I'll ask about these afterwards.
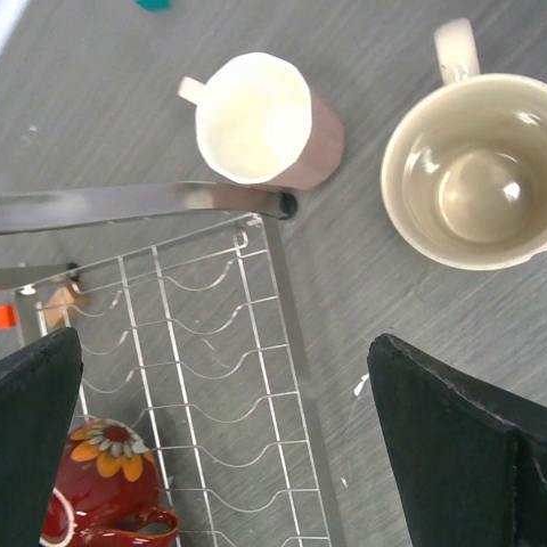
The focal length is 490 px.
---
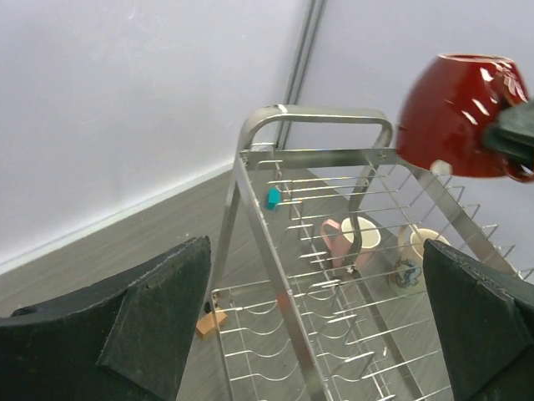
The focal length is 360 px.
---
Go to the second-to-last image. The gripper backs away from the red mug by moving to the right.
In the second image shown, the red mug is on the right.
